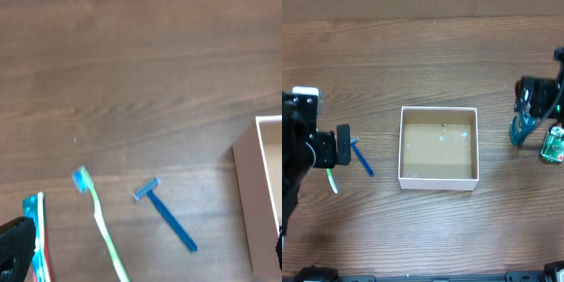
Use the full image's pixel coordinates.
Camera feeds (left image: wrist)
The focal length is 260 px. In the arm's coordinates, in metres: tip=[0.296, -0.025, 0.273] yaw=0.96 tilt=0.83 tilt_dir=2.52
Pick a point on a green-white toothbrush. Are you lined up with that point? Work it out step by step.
Green-white toothbrush: at (102, 227)
Going straight down, the gripper lands at: (151, 238)
Error right in the image ≈ -0.068 m
Error up in the image ≈ 0.013 m
Image right, in the arm's axes = (cos(yaw), sin(yaw)) = (cos(0.96), sin(0.96)) = (0.574, 0.819)
Image up, in the arm's axes = (-sin(yaw), cos(yaw)) = (-0.819, 0.574)
Move = error right · image right + error up · image up = -0.068 · (0.574, 0.819) + 0.013 · (-0.819, 0.574) = (-0.050, -0.048) m
New position = tip + move = (0.296, -0.025) + (-0.050, -0.048) = (0.246, -0.073) m
Length of the move = √((-0.050)² + (-0.048)²) = 0.069 m
Lined up (within 0.02 m)? 0.069 ≥ 0.02, so no
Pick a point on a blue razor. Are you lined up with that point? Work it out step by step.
Blue razor: at (167, 215)
Going straight down, the gripper lands at: (151, 238)
Error right in the image ≈ 0.023 m
Error up in the image ≈ 0.030 m
Image right, in the arm's axes = (cos(yaw), sin(yaw)) = (cos(0.96), sin(0.96)) = (0.574, 0.819)
Image up, in the arm's axes = (-sin(yaw), cos(yaw)) = (-0.819, 0.574)
Move = error right · image right + error up · image up = 0.023 · (0.574, 0.819) + 0.030 · (-0.819, 0.574) = (-0.011, 0.036) m
New position = tip + move = (0.296, -0.025) + (-0.011, 0.036) = (0.285, 0.011) m
Length of the move = √((-0.011)² + 0.036²) = 0.038 m
Lined up (within 0.02 m)? 0.038 ≥ 0.02, so no
